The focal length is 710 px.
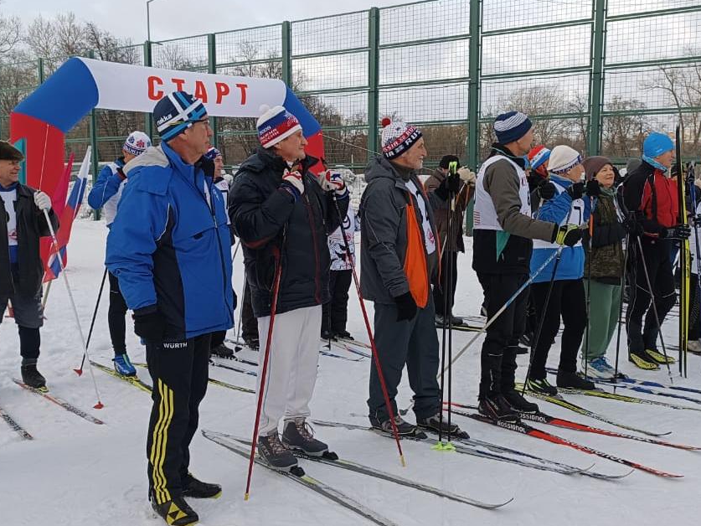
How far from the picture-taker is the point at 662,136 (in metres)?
6.01

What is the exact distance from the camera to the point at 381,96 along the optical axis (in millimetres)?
15494

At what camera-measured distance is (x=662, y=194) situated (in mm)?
6062

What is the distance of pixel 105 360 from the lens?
6.45 meters

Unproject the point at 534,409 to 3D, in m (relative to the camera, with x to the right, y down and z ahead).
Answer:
(1.24, 0.99, 4.75)

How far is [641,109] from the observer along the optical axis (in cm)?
1263

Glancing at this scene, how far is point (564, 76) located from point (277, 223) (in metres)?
11.4

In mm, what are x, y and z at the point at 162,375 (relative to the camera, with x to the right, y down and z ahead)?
(-844, 508, 3203)

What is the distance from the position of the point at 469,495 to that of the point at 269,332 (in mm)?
1296

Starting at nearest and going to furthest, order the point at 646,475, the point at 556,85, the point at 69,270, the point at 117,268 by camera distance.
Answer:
the point at 117,268 → the point at 646,475 → the point at 69,270 → the point at 556,85

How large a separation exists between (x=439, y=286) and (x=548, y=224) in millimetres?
1444

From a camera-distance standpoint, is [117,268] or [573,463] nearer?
[117,268]

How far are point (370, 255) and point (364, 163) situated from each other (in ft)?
39.9

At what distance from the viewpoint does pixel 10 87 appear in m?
22.0

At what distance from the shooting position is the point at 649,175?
20.0ft

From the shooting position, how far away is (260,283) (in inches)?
148

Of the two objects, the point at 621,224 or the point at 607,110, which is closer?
the point at 621,224

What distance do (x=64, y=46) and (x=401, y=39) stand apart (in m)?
34.1

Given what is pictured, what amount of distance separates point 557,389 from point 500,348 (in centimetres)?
105

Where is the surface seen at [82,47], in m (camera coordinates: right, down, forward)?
(-15.95, -12.83, 42.74)

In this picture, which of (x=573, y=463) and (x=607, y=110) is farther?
(x=607, y=110)

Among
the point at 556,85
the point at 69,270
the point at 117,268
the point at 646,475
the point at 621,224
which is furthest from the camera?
the point at 556,85

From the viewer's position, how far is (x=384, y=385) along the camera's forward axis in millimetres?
4236
